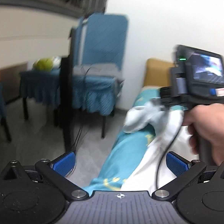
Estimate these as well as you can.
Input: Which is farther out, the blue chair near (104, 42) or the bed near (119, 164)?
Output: blue chair
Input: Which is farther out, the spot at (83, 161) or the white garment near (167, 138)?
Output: spot at (83, 161)
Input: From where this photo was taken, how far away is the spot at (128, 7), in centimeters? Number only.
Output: 95.7
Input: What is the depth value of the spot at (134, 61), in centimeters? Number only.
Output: 112.9
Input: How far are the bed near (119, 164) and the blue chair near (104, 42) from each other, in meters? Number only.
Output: 1.046
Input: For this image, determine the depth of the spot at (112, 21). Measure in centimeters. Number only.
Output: 101.0
